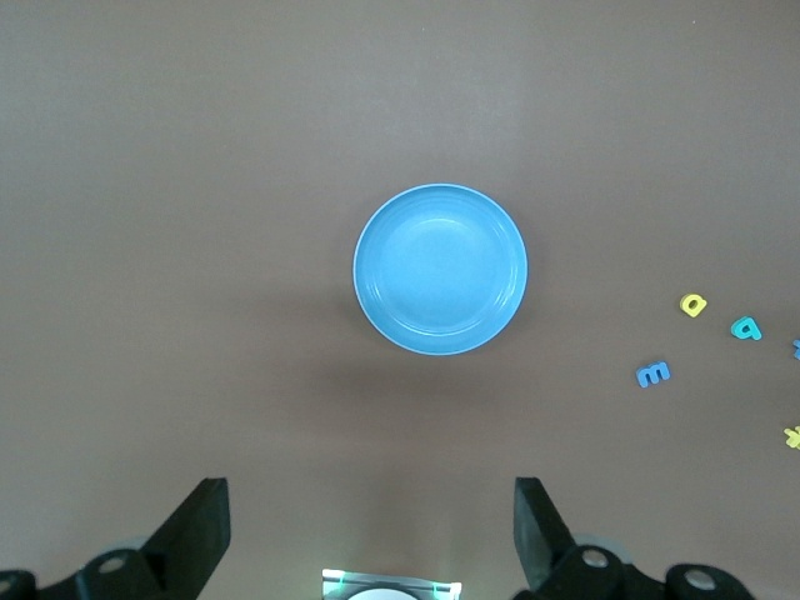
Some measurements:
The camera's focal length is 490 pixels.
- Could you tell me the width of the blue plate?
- approximately 19.6 centimeters
